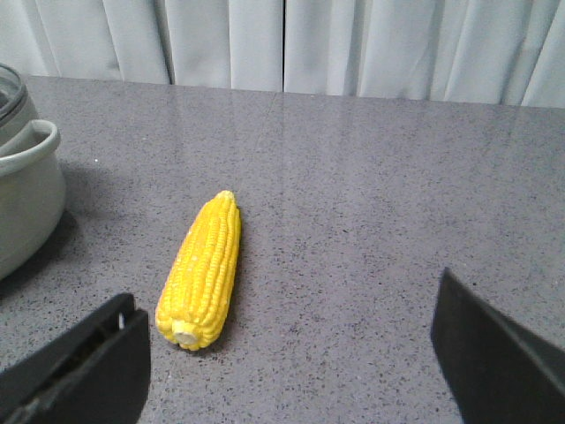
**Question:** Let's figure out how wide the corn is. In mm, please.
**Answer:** About 48 millimeters.

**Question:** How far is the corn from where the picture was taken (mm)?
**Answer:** About 305 millimeters.

